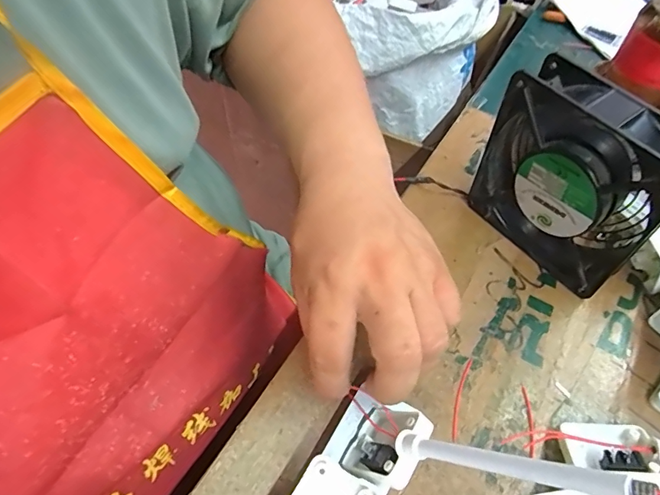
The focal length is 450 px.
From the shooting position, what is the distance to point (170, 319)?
0.240 m

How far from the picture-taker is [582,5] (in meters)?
0.544

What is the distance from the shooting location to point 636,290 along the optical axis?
311 millimetres

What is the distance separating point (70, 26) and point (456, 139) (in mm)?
314

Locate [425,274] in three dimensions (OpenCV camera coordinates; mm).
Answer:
(50, 15, 227)

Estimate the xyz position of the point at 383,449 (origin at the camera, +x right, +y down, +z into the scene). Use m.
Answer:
(0.028, 0.104, 0.223)

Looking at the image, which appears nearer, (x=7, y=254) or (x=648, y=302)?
(x=7, y=254)

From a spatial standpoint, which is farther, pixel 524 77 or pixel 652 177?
pixel 524 77

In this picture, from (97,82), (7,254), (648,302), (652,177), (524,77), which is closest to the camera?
(7,254)

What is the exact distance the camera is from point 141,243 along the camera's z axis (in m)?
0.227

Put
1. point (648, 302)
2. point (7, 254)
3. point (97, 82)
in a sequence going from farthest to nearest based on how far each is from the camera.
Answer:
point (648, 302) > point (97, 82) > point (7, 254)

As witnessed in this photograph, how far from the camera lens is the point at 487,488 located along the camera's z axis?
0.233m

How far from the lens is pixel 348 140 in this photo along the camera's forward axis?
0.277 metres

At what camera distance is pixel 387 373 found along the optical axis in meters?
0.207

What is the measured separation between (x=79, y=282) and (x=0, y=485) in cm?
9.1

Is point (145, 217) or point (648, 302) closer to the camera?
point (145, 217)

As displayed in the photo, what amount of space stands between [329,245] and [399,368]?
0.231ft

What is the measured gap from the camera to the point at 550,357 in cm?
27.9

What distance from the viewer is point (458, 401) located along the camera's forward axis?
0.871 ft

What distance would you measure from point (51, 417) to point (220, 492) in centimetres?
9.5

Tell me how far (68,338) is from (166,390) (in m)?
0.083

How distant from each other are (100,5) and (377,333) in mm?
179

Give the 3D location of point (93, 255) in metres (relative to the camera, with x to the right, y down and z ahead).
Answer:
(-0.099, 0.004, 0.202)
